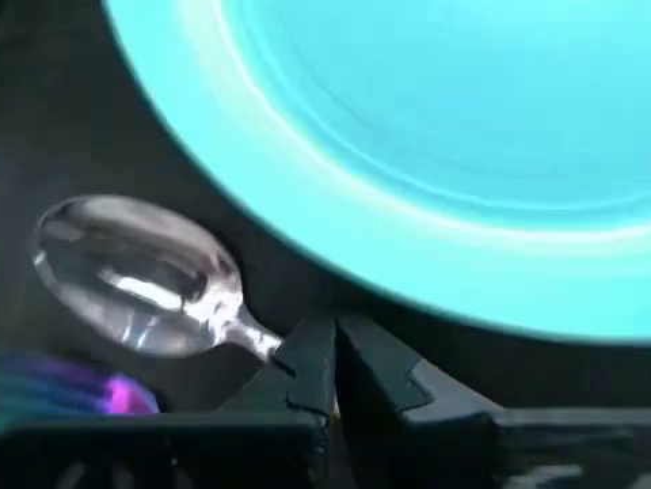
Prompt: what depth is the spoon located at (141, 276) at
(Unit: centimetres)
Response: It's about 13.0 cm away.

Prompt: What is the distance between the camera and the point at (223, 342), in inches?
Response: I'd say 5.1 in.

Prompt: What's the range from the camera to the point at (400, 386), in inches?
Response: Its depth is about 2.6 in.

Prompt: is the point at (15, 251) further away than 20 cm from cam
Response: No

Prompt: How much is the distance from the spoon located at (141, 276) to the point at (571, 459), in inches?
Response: roughly 4.8 in

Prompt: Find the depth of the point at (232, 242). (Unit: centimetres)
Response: Roughly 12.9 cm.

